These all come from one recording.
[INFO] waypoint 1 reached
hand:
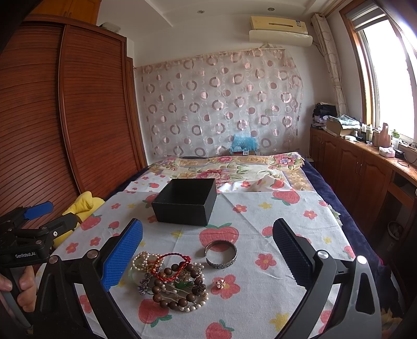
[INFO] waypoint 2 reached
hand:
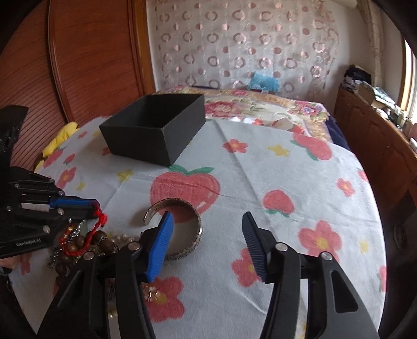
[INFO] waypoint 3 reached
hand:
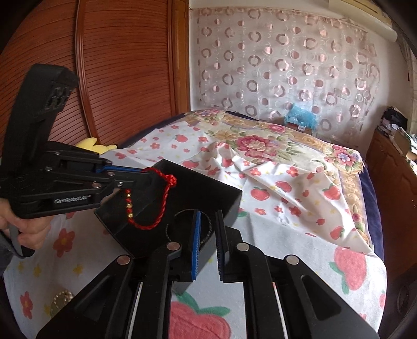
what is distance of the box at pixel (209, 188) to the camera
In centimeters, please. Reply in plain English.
I'd estimate 19.9 centimeters.
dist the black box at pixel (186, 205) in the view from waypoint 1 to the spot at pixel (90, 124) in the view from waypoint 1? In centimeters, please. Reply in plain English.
Looks like 100.9 centimeters.
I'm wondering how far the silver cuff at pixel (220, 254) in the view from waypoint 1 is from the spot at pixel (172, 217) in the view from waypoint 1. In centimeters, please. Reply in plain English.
14.3 centimeters
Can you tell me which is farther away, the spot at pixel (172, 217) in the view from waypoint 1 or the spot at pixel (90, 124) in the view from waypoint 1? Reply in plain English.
Farther: the spot at pixel (90, 124) in the view from waypoint 1
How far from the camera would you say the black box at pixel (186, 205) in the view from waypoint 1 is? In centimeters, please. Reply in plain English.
Its depth is about 32.6 centimeters.
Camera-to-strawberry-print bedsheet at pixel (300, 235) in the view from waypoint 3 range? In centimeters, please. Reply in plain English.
The depth is 18.5 centimeters.
